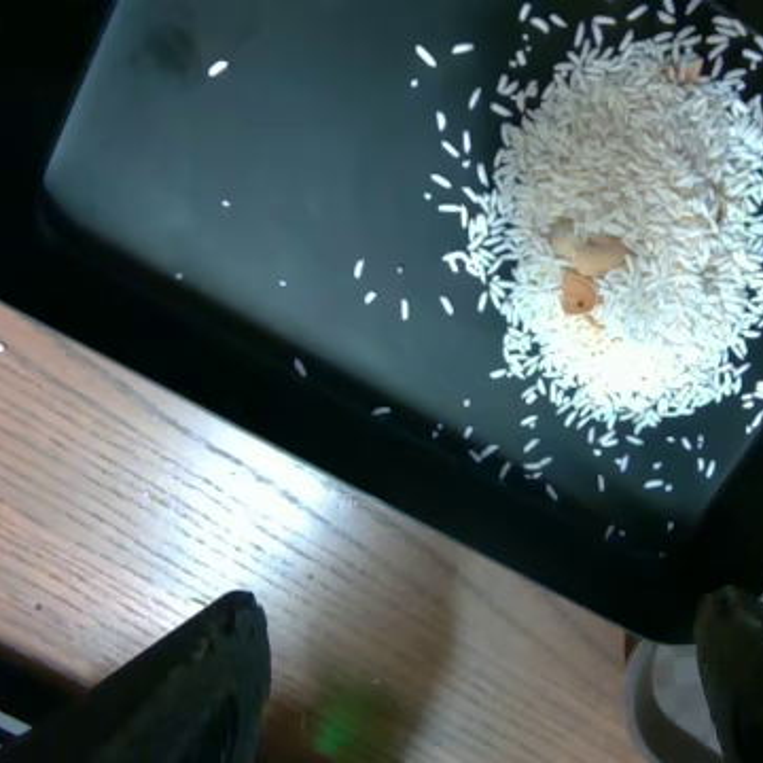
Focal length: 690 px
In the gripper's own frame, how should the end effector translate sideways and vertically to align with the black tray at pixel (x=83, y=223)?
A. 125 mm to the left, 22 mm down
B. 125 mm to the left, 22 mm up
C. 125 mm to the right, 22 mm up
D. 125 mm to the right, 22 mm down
B.
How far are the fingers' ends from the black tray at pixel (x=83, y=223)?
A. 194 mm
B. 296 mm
A.
